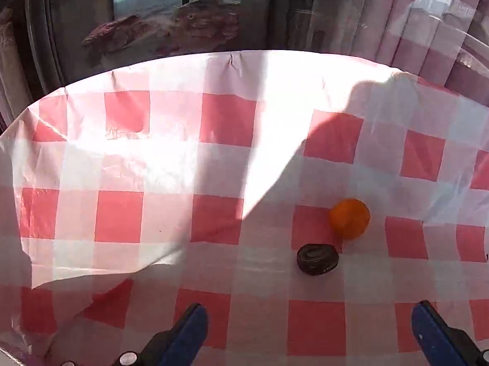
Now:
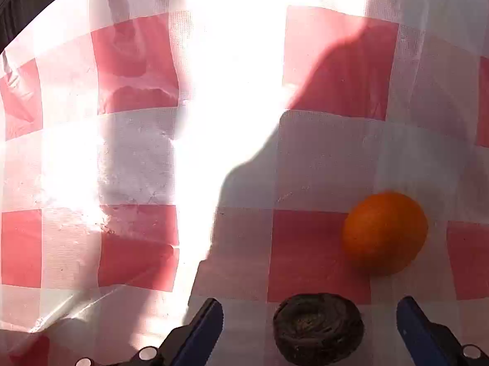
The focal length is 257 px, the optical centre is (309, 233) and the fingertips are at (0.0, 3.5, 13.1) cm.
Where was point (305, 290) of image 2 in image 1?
[310, 242]
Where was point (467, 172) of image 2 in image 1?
[396, 190]
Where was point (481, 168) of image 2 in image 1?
[405, 188]
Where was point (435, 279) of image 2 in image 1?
[376, 244]
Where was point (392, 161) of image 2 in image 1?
[355, 183]
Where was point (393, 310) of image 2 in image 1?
[353, 257]
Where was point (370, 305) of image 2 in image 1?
[342, 253]
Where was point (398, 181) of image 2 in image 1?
[357, 193]
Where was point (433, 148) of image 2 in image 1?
[376, 177]
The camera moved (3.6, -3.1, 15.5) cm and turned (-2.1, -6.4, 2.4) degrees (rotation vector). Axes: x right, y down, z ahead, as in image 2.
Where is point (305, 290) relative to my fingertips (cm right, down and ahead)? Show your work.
Match in image 1: (310, 242)
Lens distortion: small
Corrected for the turn = (310, 242) rotated by (2.1, 6.4, -2.4) degrees = (339, 232)
Disparity in y = 232 - 290 = -58 px
Pixels from centre = 232 - 233 = -1 px
Depth = (focal length * move down - pixels from centre * move ahead) / disparity = (257 * (-3.1) - (-1) * 15.5) / (-58) = (-796.7 - (-15.5)) / (-58) = -781.2 / (-58) = 13.5 cm
Right of the camera = (x - centre x) * depth / focal length = (305 - 309) * 13.5 / 257 = -0.2 cm
Down from the camera = (y - centre y) * depth / focal length = (290 - 233) * 13.5 / 257 = 3.0 cm
Offset = (right, down, depth) - fingertips = (-0.2, 3.0, 13.5) - (0.0, 3.5, 13.1) = (-0.2, -0.5, 0.4) cm
Would closing now pinch that exact spot? maybe
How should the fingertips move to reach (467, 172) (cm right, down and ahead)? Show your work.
Match in image 1: (396, 190)
Lens distortion: too large to triangulate
Estimated depth ≈ 15.8 cm
Right of the camera ≈ 11.5 cm
Down from the camera ≈ -4.5 cm
Offset = (right, down, depth) - fingertips = (11.5, -4.5, 15.8) - (0.0, 3.5, 13.1) = (11.5, -8.0, 2.7) cm
Would closing now pinch that exact spot? no
